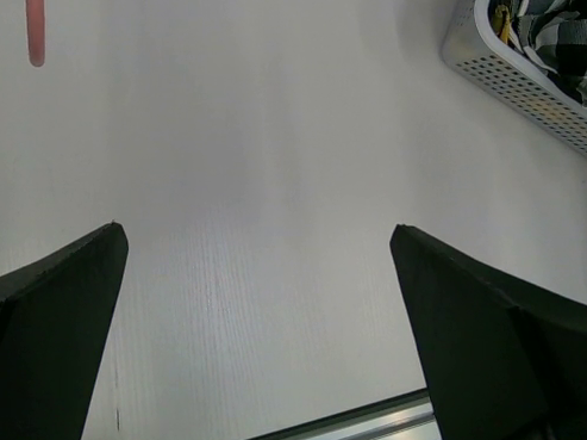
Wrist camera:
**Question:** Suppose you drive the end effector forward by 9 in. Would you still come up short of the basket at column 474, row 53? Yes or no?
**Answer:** yes

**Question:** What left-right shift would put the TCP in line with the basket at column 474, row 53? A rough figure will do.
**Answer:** 21 cm to the right, roughly.

